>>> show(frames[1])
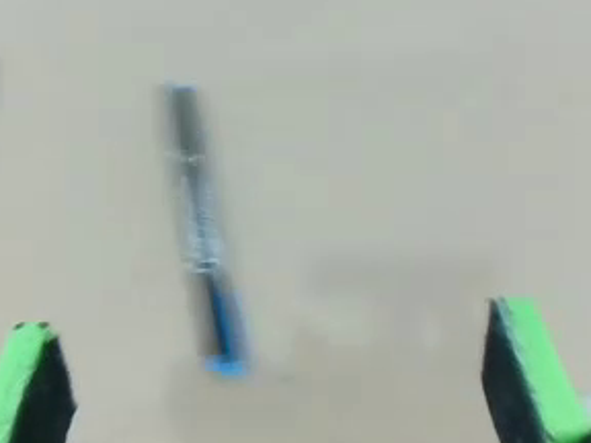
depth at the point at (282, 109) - 13 inches
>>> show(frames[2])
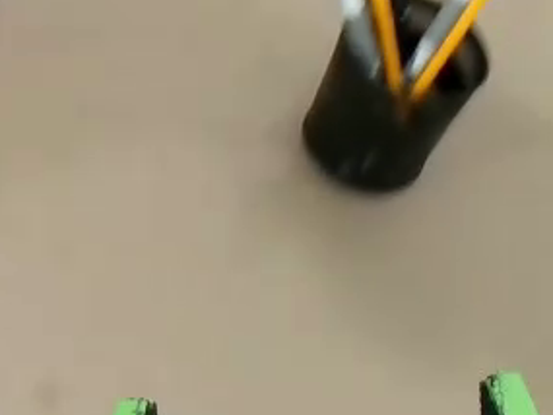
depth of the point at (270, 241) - 15 inches
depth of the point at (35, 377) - 13 inches
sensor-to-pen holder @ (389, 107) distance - 14 inches
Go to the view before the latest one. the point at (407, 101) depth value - 13 inches
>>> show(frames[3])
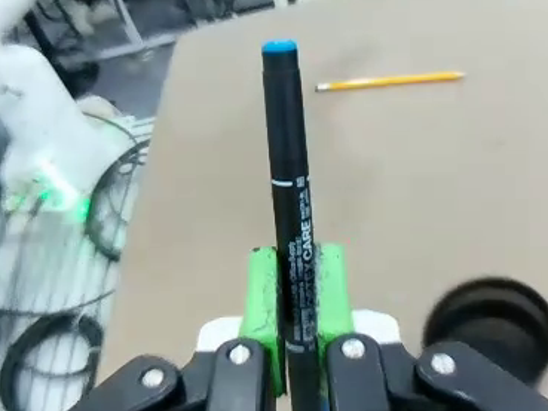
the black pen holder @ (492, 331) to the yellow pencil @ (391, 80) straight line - 14 inches
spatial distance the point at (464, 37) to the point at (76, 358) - 25 inches
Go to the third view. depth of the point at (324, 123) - 23 inches
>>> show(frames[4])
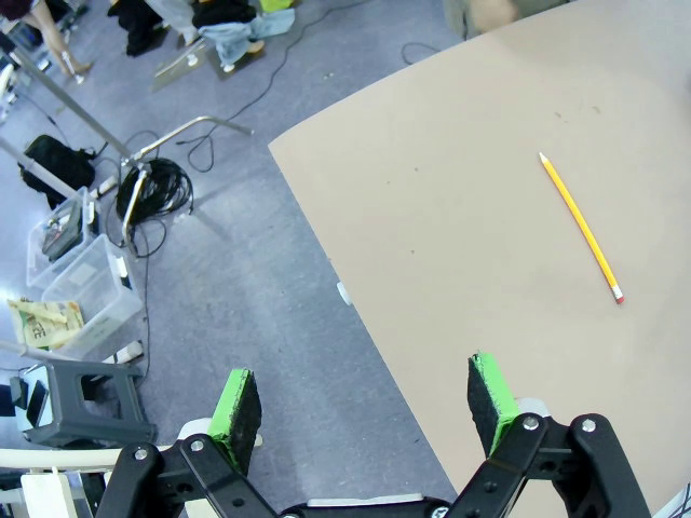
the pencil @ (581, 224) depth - 14 inches
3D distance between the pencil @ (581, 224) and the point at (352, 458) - 41 inches
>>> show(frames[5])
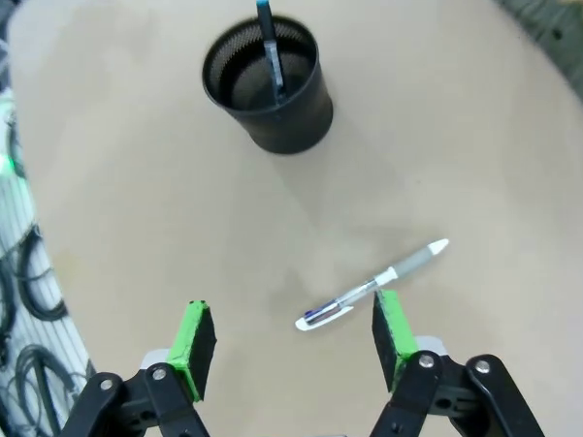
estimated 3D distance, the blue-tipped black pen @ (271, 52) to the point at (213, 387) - 11 inches
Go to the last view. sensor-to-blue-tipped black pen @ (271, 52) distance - 9 inches
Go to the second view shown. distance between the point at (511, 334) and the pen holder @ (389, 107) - 6 inches
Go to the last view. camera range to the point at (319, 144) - 12 inches
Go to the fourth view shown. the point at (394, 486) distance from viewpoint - 42 inches
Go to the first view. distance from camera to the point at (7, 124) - 13 inches
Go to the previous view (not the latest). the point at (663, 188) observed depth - 13 inches
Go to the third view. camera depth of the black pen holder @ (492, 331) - 13 inches
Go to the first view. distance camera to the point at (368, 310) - 13 inches
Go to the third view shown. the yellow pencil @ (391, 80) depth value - 24 inches
